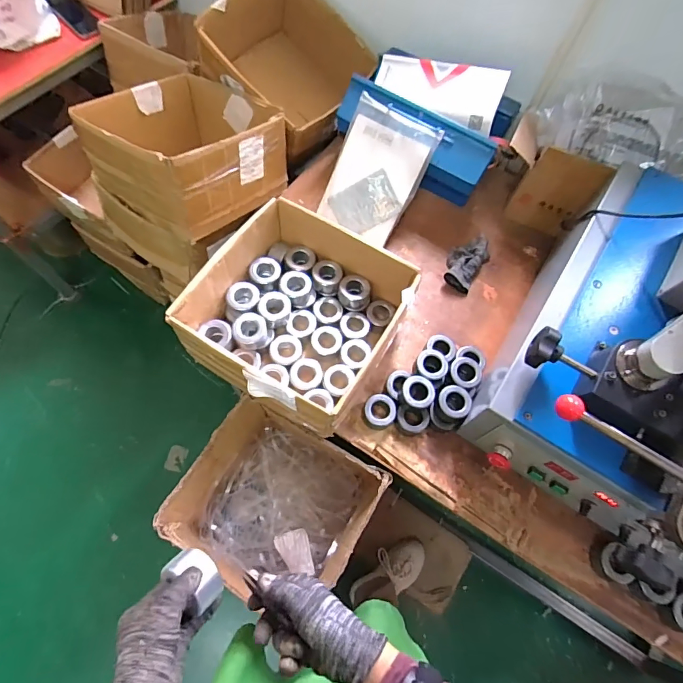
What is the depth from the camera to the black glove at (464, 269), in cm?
94.0
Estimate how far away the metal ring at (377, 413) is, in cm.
78.0
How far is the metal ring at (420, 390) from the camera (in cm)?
76.3
